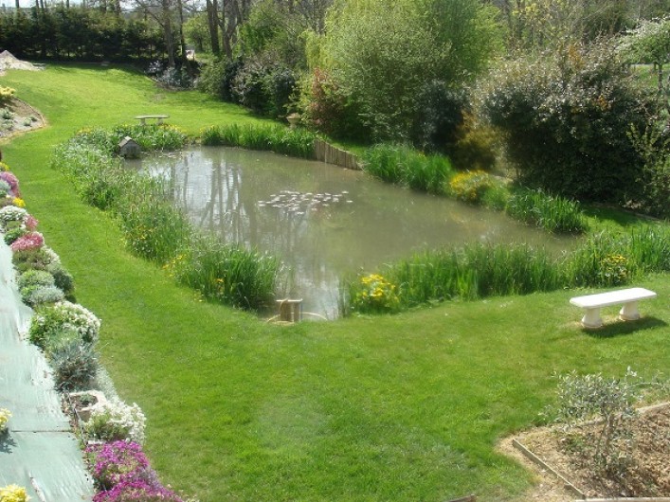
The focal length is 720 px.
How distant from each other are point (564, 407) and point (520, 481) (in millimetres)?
819

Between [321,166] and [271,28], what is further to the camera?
[271,28]

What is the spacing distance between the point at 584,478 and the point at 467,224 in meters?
10.0

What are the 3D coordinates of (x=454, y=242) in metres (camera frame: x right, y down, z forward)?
(2.34, -0.16, 14.17)

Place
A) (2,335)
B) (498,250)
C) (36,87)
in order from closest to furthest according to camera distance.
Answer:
1. (2,335)
2. (498,250)
3. (36,87)

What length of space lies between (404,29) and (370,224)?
290 inches

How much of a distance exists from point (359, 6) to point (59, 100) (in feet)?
39.7

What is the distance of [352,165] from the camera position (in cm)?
2100

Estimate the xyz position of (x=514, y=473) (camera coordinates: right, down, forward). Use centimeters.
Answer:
(153, 190, 617)

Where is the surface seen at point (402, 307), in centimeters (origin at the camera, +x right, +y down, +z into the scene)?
(94, 78, 1005)

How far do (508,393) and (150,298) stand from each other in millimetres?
5111

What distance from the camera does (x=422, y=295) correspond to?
404 inches

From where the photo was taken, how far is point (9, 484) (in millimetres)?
5180

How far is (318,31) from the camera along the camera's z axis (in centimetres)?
2973

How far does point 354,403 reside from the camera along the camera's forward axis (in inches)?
284

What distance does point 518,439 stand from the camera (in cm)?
662

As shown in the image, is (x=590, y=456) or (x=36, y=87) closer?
(x=590, y=456)

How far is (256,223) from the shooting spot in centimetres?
1577

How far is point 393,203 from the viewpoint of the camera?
17375mm

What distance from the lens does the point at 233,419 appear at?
6.96 meters

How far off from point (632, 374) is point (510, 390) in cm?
144

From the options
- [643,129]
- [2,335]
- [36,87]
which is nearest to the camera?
[2,335]
